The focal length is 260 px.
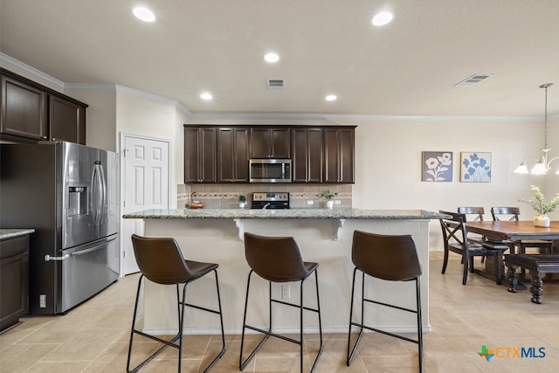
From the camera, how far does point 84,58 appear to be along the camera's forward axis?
9.02 feet

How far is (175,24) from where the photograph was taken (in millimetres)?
2137

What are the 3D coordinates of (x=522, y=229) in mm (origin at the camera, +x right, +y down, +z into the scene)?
(2964, 521, 3129)

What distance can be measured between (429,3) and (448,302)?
2835mm

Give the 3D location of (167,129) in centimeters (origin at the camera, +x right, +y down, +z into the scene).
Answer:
(-178, -90, 407)

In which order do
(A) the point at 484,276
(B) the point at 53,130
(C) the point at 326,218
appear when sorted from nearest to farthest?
(C) the point at 326,218, (B) the point at 53,130, (A) the point at 484,276

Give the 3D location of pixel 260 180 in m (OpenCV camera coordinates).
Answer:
(-0.33, -0.11, 4.58)

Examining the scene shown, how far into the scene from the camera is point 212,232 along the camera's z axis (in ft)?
7.09

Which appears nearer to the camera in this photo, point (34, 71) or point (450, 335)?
point (450, 335)

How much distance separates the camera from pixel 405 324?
7.09 ft

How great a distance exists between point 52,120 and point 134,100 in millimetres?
1012

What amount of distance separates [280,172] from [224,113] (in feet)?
5.03

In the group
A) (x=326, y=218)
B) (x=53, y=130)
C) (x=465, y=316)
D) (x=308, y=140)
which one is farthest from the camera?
(x=308, y=140)

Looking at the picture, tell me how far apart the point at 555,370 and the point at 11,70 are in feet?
18.1

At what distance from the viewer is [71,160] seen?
2.56 m

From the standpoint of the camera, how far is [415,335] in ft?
6.98

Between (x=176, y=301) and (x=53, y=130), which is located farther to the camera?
(x=53, y=130)

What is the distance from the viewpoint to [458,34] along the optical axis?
7.36 feet

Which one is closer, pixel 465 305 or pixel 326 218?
pixel 326 218

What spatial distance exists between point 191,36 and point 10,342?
9.64 ft

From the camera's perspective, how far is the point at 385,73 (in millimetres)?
3062

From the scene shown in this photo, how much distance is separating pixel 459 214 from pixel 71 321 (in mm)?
4454

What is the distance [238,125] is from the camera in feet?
15.2
